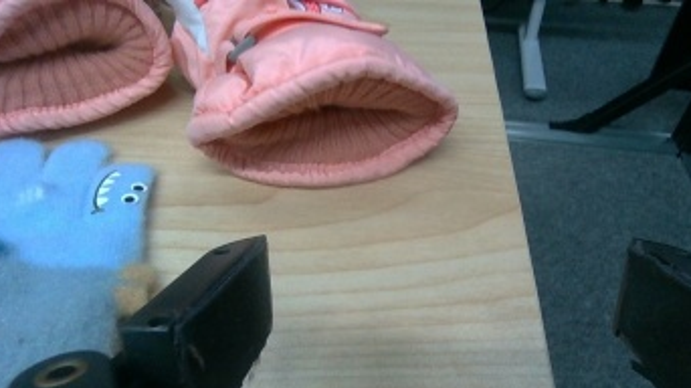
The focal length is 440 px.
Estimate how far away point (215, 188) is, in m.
0.174
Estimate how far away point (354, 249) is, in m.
0.157
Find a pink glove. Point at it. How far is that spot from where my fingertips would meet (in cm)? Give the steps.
Where the fingertips would meet: at (434, 267), depth ≈ 11.2 cm
Pink glove: at (310, 132), depth ≈ 17.7 cm
Ahead = object depth - fingertip depth = 17.7 - 11.2 = 6.5 cm
Right of the fingertips ≈ -4.5 cm
Down from the fingertips ≈ -5.1 cm
Distance = sqrt(ahead^2 + right^2 + down^2) = sqrt(6.5^2 + (-4.5)^2 + (-5.1)^2) = 9.4 cm
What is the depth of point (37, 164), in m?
0.172
